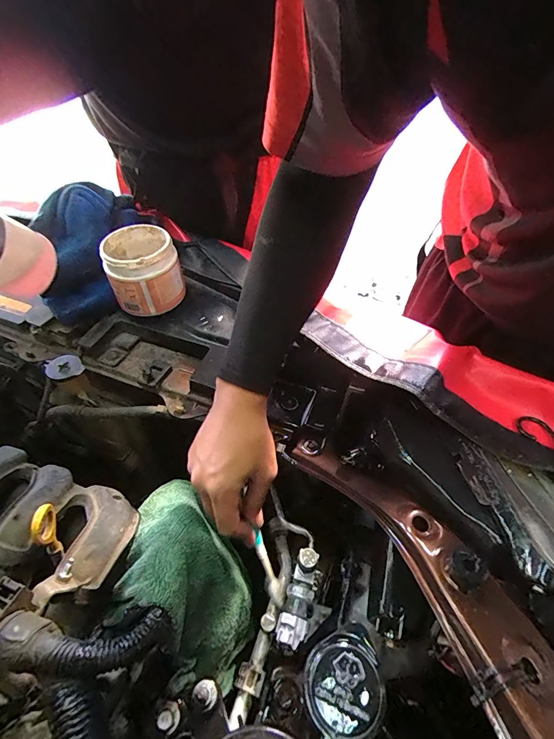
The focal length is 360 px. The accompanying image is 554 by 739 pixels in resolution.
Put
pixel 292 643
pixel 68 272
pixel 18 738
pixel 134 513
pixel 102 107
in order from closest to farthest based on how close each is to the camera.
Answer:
pixel 18 738 < pixel 292 643 < pixel 134 513 < pixel 102 107 < pixel 68 272

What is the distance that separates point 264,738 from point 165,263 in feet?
1.569

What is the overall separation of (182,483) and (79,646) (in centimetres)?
21.8

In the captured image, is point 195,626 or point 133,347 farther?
point 133,347

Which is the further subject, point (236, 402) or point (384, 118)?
point (236, 402)

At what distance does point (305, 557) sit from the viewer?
14.09 inches

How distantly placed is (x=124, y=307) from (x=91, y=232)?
131mm

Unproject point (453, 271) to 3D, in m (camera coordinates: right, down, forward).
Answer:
(0.205, -0.114, 0.421)

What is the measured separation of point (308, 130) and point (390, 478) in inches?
11.98

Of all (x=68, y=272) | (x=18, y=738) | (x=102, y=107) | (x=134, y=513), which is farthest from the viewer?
(x=68, y=272)

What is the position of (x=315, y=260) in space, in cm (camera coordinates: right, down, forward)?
(3.9, -11.0, 36.6)

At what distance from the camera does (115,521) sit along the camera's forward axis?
0.357 m

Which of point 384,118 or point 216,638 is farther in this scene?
point 216,638

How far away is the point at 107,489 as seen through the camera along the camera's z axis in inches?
15.92

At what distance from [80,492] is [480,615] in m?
0.383

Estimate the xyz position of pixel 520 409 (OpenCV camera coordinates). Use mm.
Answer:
(231, 38, 342)

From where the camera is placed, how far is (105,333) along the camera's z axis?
518mm

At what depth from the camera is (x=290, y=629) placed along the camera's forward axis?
34.2 centimetres

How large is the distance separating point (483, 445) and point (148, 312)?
433 mm

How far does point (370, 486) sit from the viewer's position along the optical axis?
1.120 ft

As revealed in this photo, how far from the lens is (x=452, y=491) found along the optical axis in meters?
0.308

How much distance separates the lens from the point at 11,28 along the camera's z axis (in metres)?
0.223

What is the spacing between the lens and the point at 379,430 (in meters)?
0.384
